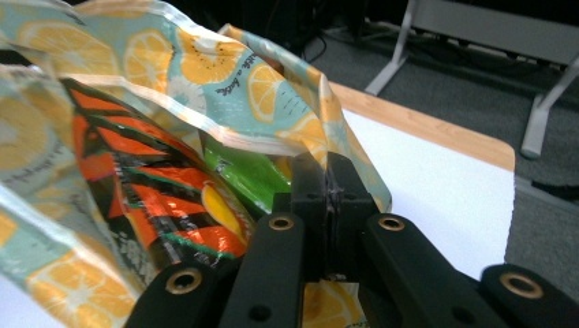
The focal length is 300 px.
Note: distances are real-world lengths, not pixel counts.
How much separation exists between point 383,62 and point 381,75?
0.683 feet

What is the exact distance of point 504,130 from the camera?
1383 millimetres

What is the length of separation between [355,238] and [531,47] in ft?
5.873

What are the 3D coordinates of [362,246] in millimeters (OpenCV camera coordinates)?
(19, 21, 76)

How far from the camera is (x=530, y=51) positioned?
1381 mm

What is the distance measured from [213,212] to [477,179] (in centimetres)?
38.9

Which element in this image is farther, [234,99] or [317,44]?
[317,44]

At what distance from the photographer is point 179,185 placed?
0.397ft

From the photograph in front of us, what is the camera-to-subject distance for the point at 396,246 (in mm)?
63

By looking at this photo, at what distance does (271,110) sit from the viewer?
0.134 m

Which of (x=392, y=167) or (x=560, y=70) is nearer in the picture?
(x=392, y=167)

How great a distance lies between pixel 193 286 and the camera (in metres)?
0.055

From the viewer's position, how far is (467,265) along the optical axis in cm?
31.0

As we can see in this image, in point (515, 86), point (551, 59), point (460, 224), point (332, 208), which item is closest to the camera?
point (332, 208)

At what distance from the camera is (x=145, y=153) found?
0.134m

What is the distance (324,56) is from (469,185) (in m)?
1.592

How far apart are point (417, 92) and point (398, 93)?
0.106m

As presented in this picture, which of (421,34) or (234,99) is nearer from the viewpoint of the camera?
(234,99)

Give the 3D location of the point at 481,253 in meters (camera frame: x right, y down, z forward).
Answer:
(0.208, 0.097, 0.318)

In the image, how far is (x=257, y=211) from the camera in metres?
0.140

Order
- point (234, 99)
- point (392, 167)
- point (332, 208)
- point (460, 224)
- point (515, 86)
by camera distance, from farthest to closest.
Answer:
point (515, 86) → point (392, 167) → point (460, 224) → point (234, 99) → point (332, 208)

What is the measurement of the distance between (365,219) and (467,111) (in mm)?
1673

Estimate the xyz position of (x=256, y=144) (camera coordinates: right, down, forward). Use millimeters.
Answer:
(-14, -8, 127)
